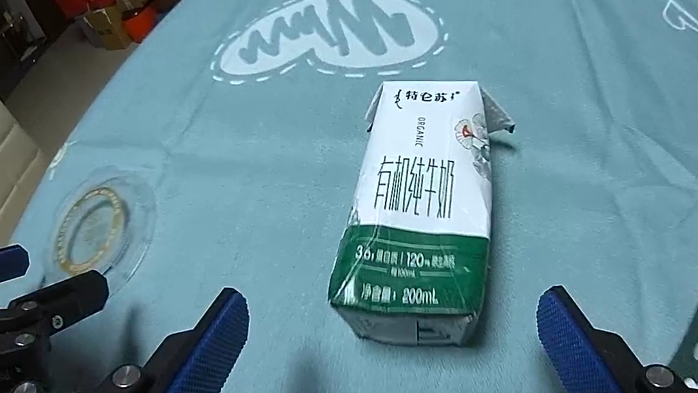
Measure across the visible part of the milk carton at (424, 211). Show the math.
Real span ≈ 4.7 cm
Edges: (352, 200), (491, 222)
Span in the image = √((491 - 352)² + (222 - 200)²) = 141 px
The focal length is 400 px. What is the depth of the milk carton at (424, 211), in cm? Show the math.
Depth = focal length · real span / span in the image = 400 · 4.7 / 141 = 13.3 cm
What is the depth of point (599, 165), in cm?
17.9
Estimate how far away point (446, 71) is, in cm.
22.6
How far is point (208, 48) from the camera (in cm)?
27.6
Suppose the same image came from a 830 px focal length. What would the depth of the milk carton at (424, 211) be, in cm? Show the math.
Depth = focal length · real span / span in the image = 830 · 4.7 / 141 = 27.7 cm
